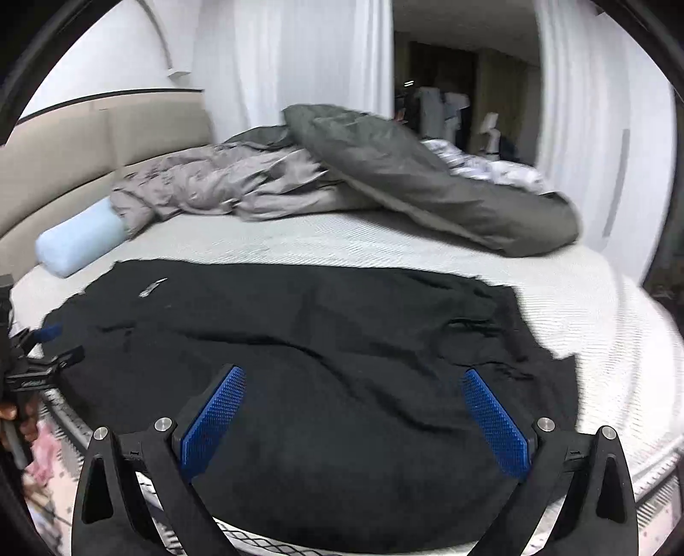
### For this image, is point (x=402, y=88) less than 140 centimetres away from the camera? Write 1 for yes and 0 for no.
0

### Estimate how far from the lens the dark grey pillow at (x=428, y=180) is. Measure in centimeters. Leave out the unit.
56.8

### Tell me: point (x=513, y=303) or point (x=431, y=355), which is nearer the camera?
point (x=431, y=355)

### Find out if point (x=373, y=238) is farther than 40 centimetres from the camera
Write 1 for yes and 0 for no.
1

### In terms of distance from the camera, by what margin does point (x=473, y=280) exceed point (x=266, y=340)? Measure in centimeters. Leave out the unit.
12.8

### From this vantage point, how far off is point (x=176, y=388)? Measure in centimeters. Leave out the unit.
22.0

